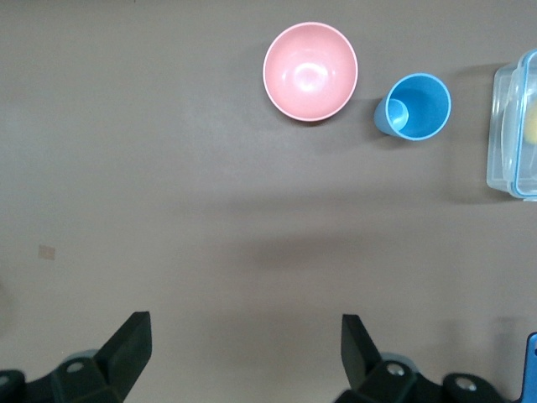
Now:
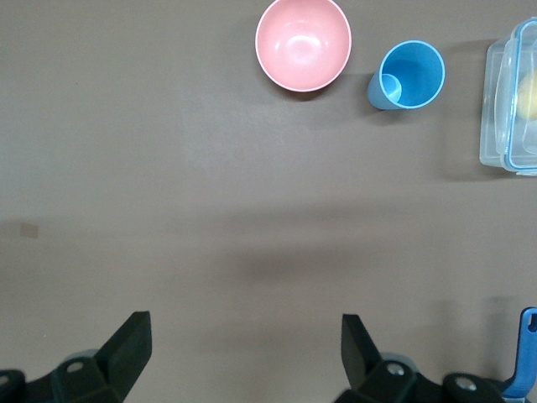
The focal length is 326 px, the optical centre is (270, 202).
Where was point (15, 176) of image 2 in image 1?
[32, 201]
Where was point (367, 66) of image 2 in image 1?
[374, 92]
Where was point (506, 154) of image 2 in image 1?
[513, 182]
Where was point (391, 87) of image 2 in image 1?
[398, 116]
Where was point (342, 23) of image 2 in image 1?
[349, 53]
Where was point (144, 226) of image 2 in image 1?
[156, 248]
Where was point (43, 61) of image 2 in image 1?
[57, 91]
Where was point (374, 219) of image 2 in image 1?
[381, 241]
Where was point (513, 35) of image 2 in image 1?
[520, 64]
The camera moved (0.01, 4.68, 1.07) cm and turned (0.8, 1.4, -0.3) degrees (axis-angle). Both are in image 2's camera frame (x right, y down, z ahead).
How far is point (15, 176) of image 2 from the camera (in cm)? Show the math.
In image 1: (32, 201)
Lens distortion: small
Corrected for the turn = (32, 201) rotated by (-0.8, -1.4, 0.3) degrees = (20, 204)
Disparity in y = 204 - 176 = 28 px
Pixels from centre = 204 - 202 = 2 px
Depth = (focal length × move down - pixels from centre × move ahead) / disparity = (326 × 4.68 - 2 × 1.07) / 28 = (1525.68 - 2.14) / 28 = 1523.54 / 28 = 54.4 cm
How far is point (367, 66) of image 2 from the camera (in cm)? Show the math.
In image 1: (374, 92)
Lens distortion: small
Corrected for the turn = (374, 92) rotated by (-0.8, -1.4, 0.3) degrees = (365, 98)
Disparity in y = 98 - 66 = 32 px
Pixels from centre = 98 - 202 = -104 px
Depth = (focal length × move down - pixels from centre × move ahead) / disparity = (326 × 4.68 - (-104) × 1.07) / 32 = (1525.68 - (-111.28)) / 32 = 1636.96 / 32 = 51.2 cm
